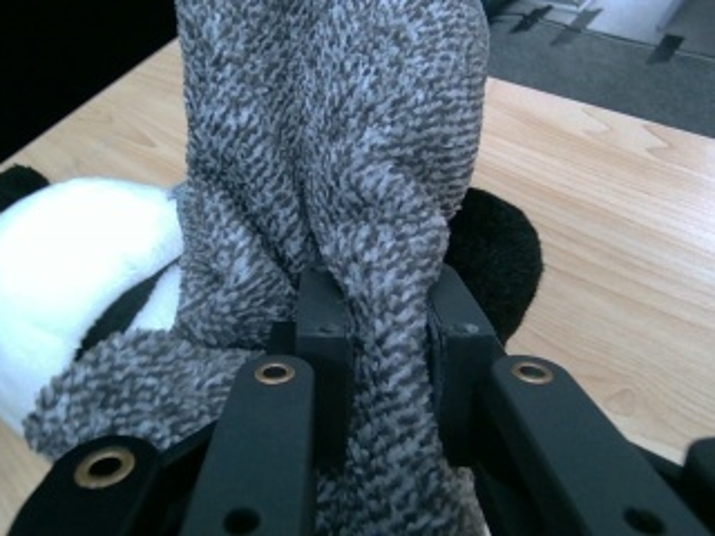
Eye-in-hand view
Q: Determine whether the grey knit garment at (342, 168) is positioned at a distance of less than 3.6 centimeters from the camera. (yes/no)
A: No.
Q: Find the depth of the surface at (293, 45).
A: About 9.4 centimeters.
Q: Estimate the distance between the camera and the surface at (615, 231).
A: About 28.5 centimeters.
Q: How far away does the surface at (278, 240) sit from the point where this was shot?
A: About 10.2 centimeters.
